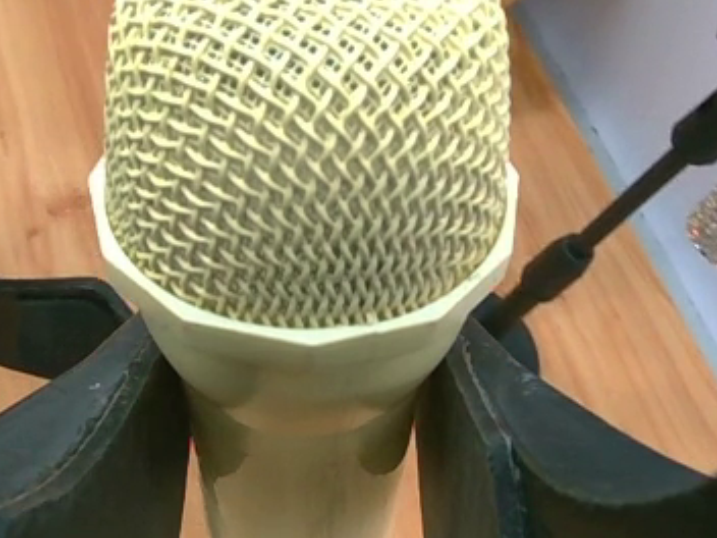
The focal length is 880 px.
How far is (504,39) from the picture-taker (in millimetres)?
85

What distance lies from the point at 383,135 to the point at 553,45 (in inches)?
29.35

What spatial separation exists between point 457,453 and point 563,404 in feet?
0.046

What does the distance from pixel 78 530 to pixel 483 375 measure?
53 mm

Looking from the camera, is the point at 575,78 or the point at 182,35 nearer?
the point at 182,35

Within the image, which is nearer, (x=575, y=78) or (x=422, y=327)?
(x=422, y=327)

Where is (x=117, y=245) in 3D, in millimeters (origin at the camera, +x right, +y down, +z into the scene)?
(-26, -3, 93)

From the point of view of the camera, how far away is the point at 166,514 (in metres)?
0.113

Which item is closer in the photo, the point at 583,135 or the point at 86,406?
the point at 86,406

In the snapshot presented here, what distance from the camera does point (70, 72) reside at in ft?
1.925

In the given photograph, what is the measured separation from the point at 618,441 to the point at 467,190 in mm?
29

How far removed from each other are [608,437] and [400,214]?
0.102 feet

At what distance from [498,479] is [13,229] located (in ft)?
1.629

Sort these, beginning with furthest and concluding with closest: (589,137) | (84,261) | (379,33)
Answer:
1. (589,137)
2. (84,261)
3. (379,33)

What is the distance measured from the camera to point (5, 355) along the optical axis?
0.584 ft

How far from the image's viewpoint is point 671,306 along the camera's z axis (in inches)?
26.53

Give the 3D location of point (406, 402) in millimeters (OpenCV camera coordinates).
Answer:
(6, 17, 114)

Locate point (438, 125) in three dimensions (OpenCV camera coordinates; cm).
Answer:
(0.7, -1.3, 8.0)

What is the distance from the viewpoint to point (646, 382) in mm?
630

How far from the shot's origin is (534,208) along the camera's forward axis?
0.674 meters

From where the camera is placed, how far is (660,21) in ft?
2.222

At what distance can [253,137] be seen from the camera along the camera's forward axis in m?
0.077

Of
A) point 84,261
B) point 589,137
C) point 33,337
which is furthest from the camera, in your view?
point 589,137
